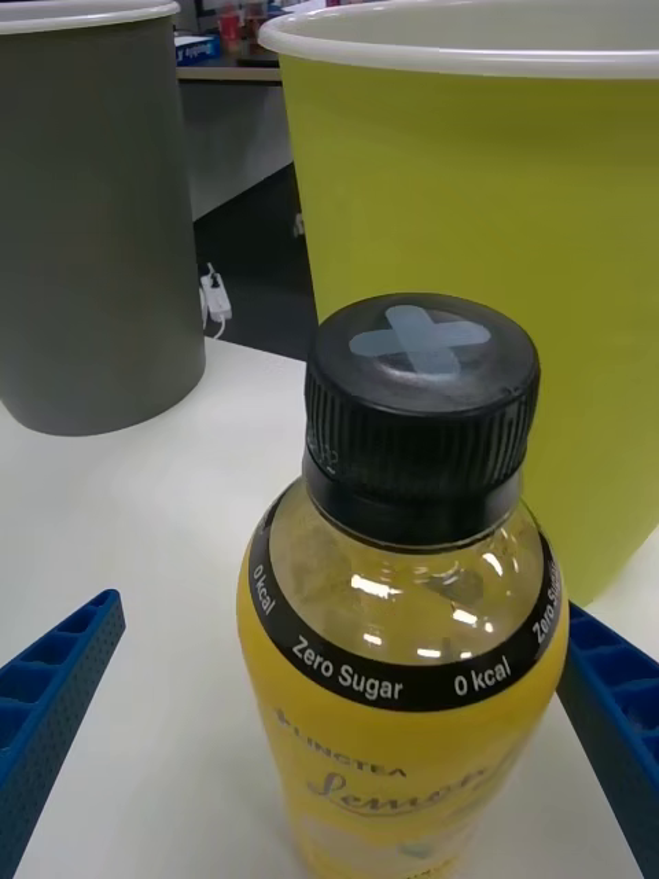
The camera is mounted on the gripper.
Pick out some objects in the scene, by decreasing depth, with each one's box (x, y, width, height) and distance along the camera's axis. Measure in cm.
white power strip: [200, 262, 32, 76], 197.7 cm
blue box: [174, 36, 47, 30], 169.9 cm
dark gray bin: [0, 0, 205, 435], 32.9 cm
yellow-green bin: [261, 0, 398, 603], 11.4 cm
yellow lemon tea bottle: [238, 294, 330, 585], 8.1 cm

